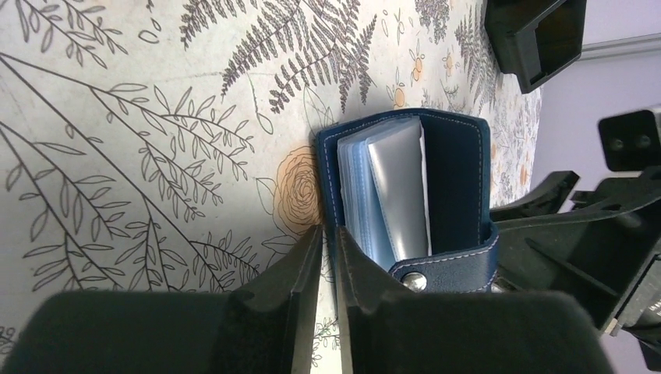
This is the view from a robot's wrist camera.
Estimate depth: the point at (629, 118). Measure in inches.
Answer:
8.8 in.
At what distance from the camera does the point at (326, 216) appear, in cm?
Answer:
The point at (326, 216) sits about 15.3 cm away.
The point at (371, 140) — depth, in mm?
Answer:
It's 143 mm away.
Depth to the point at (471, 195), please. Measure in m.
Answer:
Around 0.156 m.
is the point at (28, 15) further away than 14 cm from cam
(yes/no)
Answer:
No
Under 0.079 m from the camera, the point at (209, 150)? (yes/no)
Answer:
No
